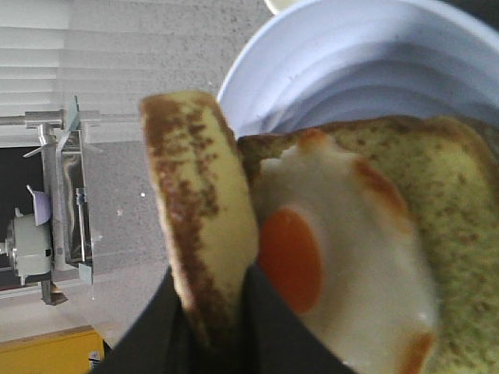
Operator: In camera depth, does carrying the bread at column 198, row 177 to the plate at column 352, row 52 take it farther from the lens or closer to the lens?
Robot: Farther
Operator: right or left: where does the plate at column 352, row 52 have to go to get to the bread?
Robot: Left
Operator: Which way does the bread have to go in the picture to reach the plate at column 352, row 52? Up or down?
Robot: Up
